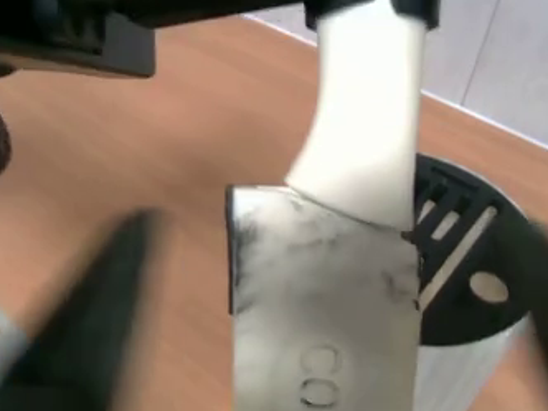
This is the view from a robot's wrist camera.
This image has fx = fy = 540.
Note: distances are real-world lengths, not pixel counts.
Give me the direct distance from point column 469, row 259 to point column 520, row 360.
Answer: I get 22.6 centimetres.
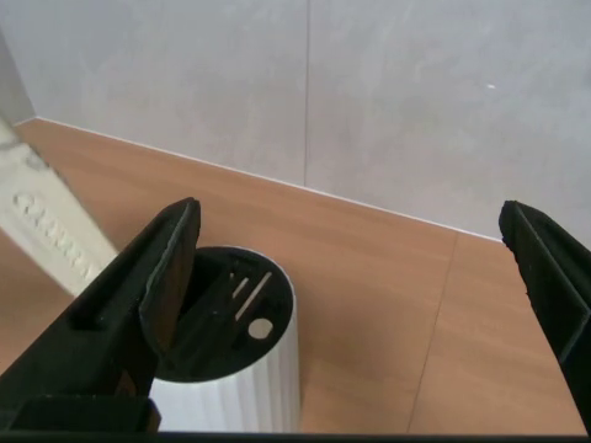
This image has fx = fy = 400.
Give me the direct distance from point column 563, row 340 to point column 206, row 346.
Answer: I get 25.4 centimetres.
